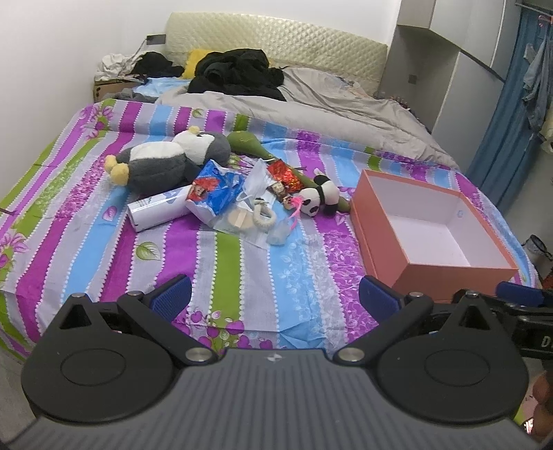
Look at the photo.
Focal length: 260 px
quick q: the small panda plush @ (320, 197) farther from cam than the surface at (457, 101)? no
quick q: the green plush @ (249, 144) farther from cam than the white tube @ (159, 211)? yes
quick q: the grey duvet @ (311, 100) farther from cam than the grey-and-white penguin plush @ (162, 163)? yes
